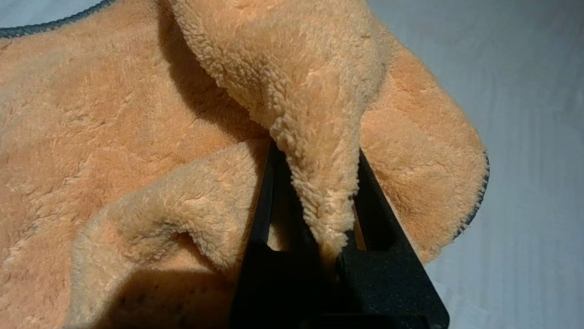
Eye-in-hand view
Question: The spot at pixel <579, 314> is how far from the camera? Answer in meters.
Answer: 0.167m

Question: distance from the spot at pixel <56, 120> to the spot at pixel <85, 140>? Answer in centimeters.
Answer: 1.1cm

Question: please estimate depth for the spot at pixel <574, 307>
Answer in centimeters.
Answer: 16.8cm

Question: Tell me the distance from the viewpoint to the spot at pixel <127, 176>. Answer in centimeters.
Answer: 12.4cm

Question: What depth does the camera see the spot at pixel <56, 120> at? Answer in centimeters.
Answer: 12.0cm

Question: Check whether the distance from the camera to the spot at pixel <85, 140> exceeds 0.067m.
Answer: yes

